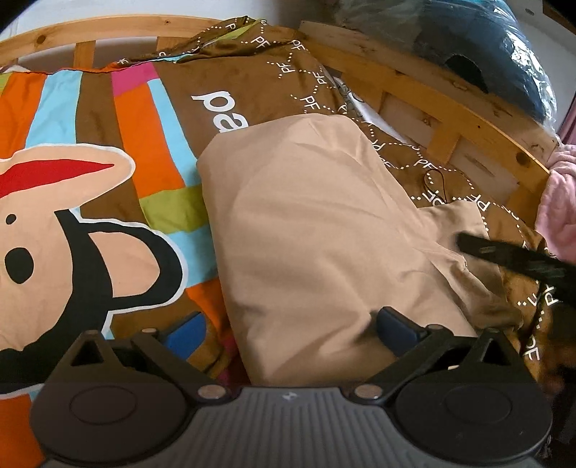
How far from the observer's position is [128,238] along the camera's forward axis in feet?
0.656

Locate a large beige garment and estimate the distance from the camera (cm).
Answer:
(309,230), 16.6 cm

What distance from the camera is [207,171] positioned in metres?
0.216

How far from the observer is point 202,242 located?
9.02 inches

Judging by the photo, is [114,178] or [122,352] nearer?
[122,352]

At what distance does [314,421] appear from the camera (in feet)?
0.161

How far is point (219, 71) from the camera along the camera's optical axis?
41.4 cm

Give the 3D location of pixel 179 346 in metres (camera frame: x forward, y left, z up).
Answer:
(0.105, 0.049, -0.043)

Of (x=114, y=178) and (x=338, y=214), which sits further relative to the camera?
(x=114, y=178)

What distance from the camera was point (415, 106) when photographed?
1.444 feet

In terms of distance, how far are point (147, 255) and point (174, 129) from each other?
0.222 m

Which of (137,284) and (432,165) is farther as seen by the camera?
(432,165)

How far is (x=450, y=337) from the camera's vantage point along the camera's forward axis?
0.082 m

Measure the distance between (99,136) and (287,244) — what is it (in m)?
0.314

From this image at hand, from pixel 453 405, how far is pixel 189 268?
0.201 metres

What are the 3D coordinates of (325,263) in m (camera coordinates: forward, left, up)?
(0.154, -0.020, -0.008)

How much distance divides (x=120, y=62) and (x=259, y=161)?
0.511 metres

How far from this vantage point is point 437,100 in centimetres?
40.1
